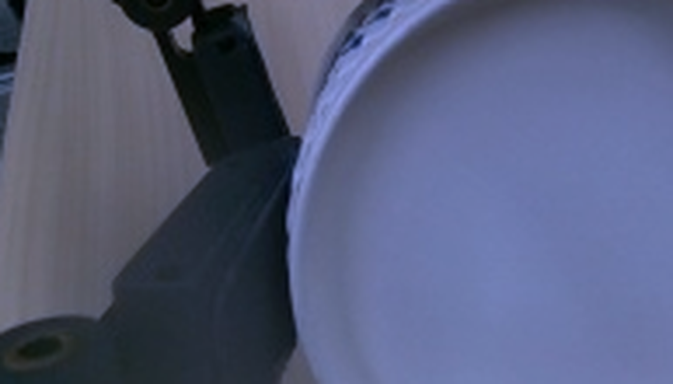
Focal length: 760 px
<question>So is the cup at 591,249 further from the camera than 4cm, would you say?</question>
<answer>Yes.</answer>
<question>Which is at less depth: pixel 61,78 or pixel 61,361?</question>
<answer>Pixel 61,361.</answer>
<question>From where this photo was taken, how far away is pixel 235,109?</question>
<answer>11.8cm.</answer>
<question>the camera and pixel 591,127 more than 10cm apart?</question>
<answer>No.</answer>
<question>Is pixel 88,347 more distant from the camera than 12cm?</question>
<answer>No.</answer>
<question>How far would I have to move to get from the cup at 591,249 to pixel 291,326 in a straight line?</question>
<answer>3.4cm.</answer>
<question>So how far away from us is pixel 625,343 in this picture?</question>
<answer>7.3cm.</answer>
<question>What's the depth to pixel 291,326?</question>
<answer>8.6cm.</answer>
